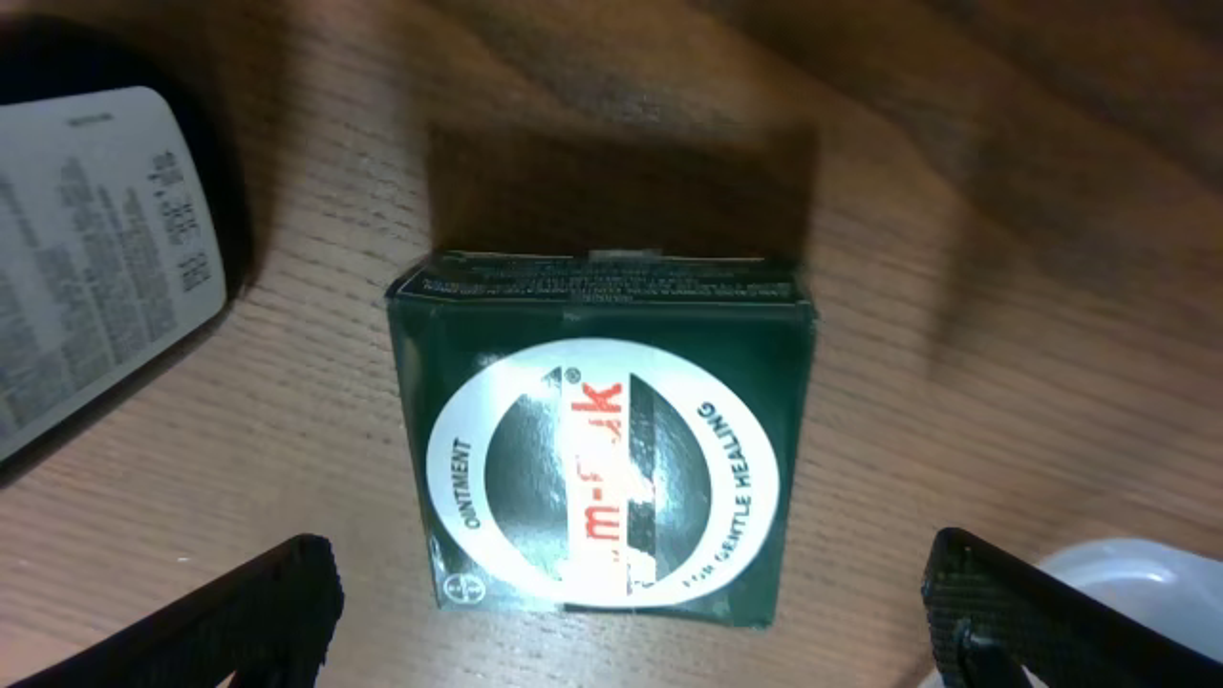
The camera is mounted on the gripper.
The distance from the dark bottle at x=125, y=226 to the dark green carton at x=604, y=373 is 7 centimetres.
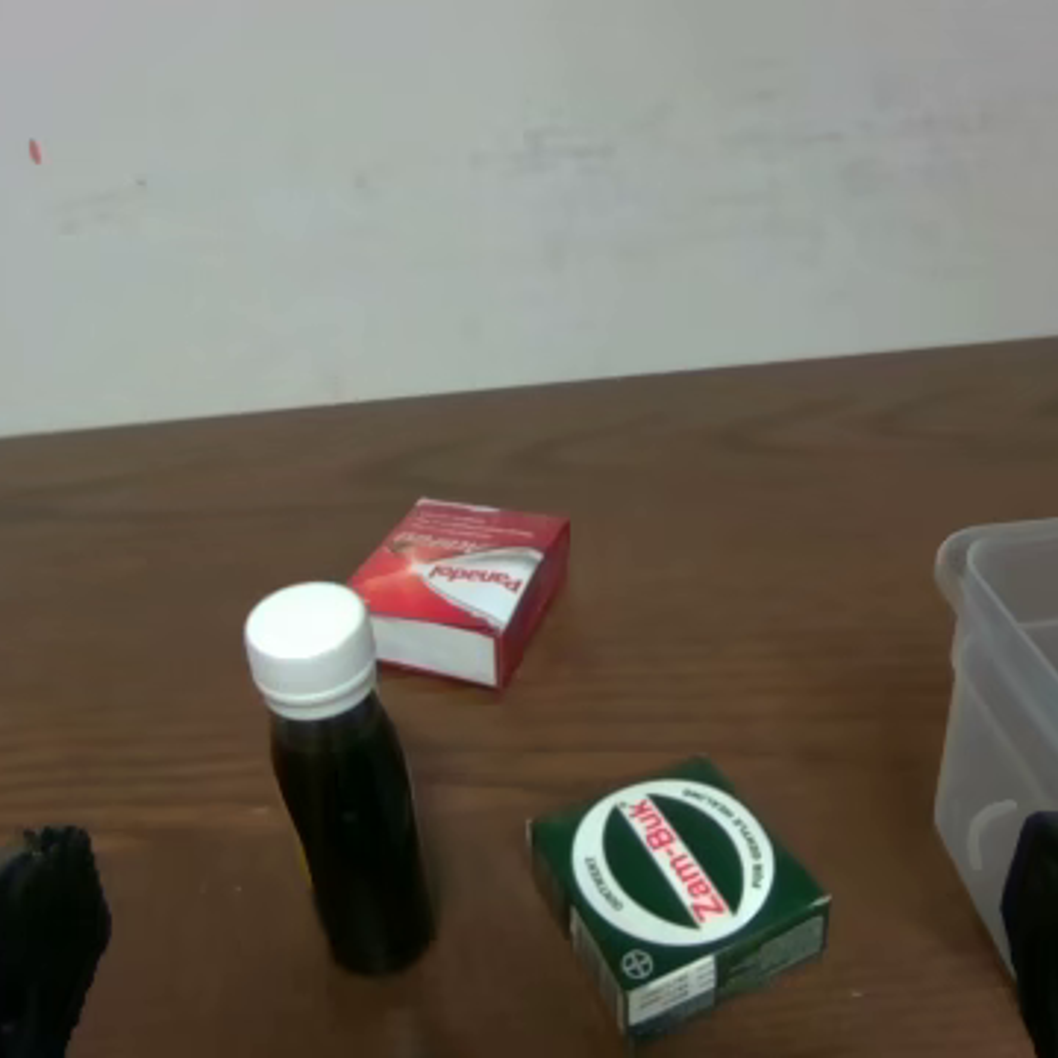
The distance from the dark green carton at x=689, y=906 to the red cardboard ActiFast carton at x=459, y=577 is 16 centimetres.
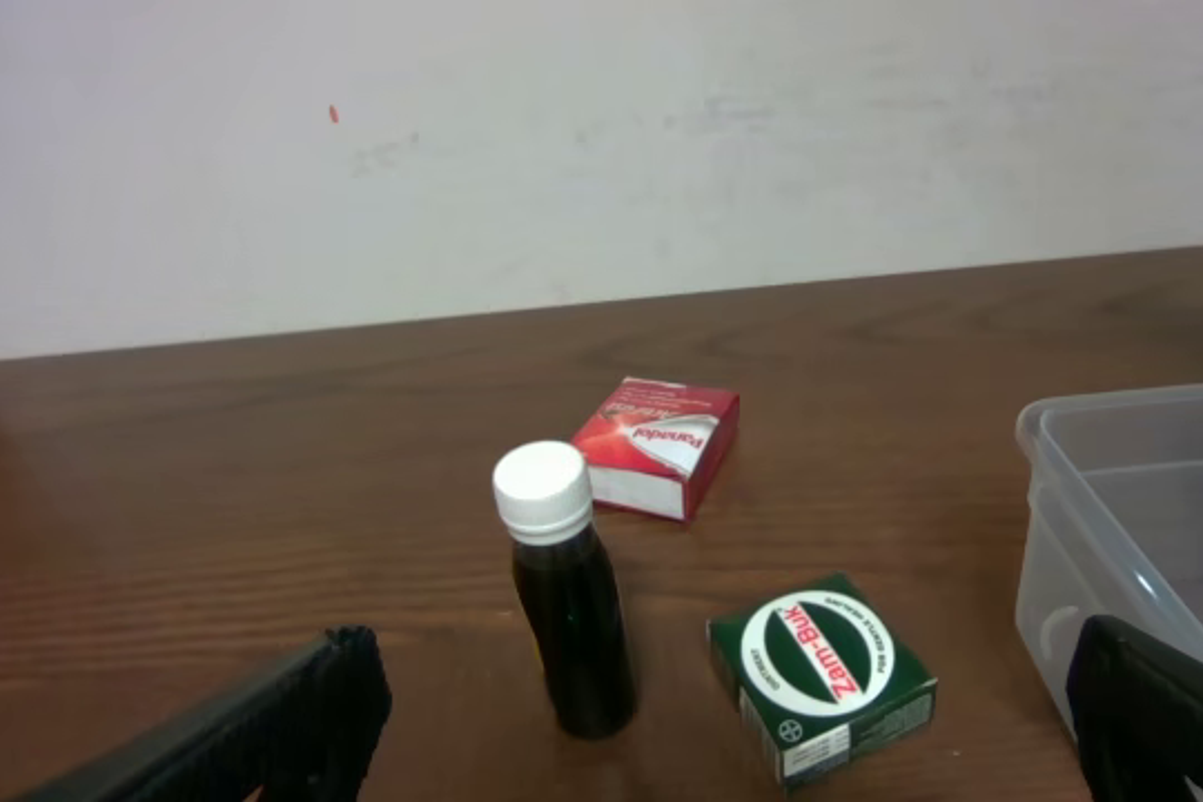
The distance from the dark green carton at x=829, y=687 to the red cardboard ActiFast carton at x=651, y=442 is 16 centimetres.
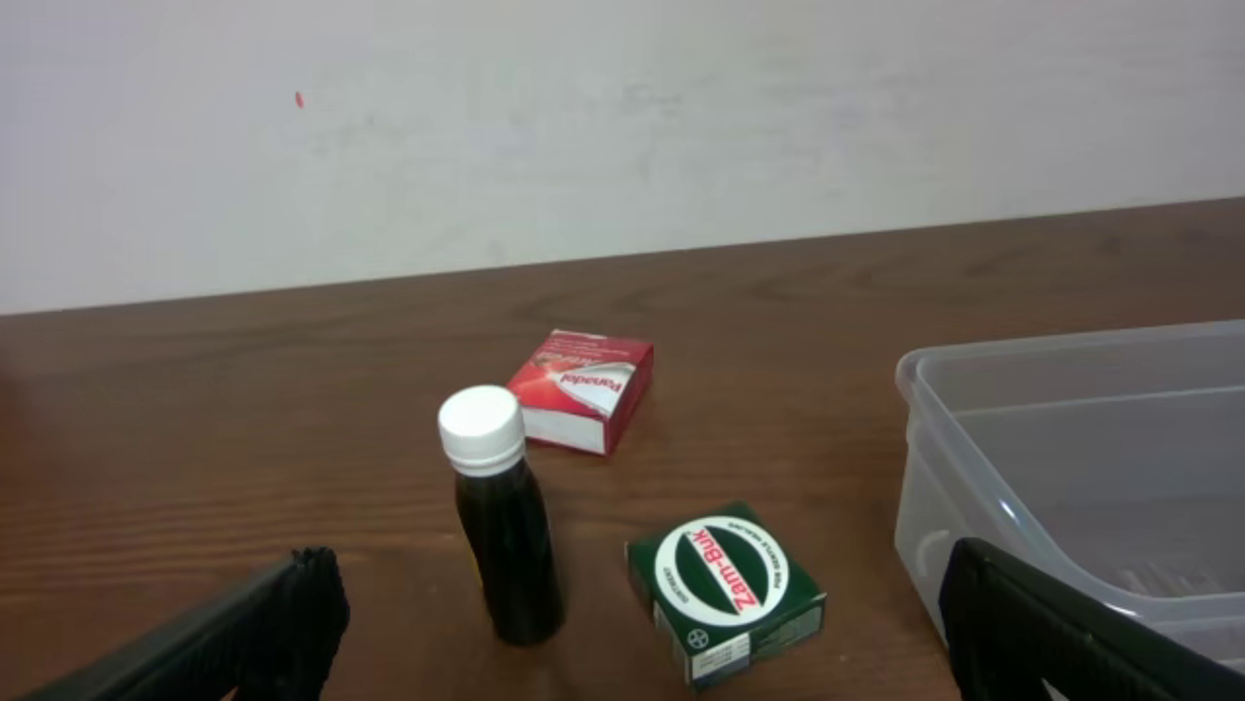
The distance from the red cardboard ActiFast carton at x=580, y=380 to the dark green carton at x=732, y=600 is 17 centimetres.
